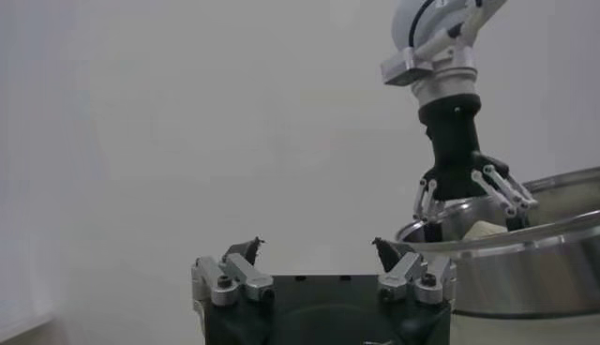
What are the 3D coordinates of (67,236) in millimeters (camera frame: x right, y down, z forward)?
(-451, 121, 587)

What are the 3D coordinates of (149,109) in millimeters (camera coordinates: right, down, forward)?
(-280, -119, 565)

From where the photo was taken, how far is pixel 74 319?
0.589 meters

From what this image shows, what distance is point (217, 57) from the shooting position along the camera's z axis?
55.0cm

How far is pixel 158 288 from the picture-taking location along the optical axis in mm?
574

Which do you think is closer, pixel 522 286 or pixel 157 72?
pixel 522 286

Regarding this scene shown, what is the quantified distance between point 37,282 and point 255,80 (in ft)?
1.887

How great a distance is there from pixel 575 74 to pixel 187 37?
0.656 m

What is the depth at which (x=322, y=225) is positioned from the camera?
0.546 meters

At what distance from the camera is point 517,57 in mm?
501

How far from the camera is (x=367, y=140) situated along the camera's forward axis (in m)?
0.533

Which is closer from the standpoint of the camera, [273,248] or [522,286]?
[522,286]

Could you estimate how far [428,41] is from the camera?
302 millimetres

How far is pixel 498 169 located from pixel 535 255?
0.304ft

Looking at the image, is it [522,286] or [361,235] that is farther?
[361,235]

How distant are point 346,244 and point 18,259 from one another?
0.636 m

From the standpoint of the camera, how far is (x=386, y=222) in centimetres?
53.6

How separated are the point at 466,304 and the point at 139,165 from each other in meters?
0.554

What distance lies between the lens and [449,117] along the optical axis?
0.327 metres

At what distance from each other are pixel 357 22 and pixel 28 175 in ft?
2.226

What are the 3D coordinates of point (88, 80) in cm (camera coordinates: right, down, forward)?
(-39.8, -17.5, 57.1)
